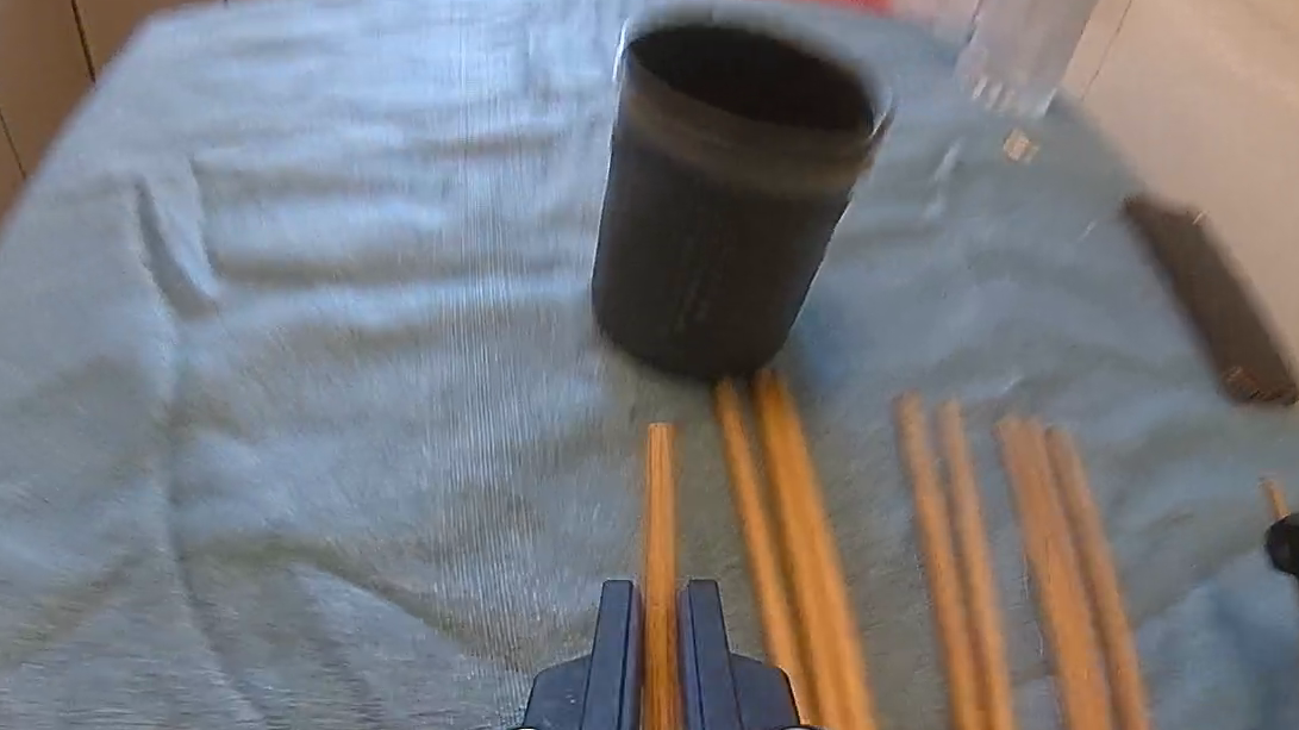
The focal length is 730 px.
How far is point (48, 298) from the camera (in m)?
0.23
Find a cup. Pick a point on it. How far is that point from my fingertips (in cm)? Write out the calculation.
Where the fingertips would meet: at (660, 604), depth ≈ 13.1 cm
Cup: at (726, 205), depth ≈ 19.1 cm
Forward = object depth − fingertip depth = 19.1 − 13.1 = 6.0 cm
Right of the fingertips ≈ 1.8 cm
Down from the fingertips ≈ -9.1 cm
Distance = √(forward² + right² + down²) = √(6.0² + 1.8² + (-9.1)²) = 11.0 cm
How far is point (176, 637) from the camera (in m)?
0.17
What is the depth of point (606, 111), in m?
0.35
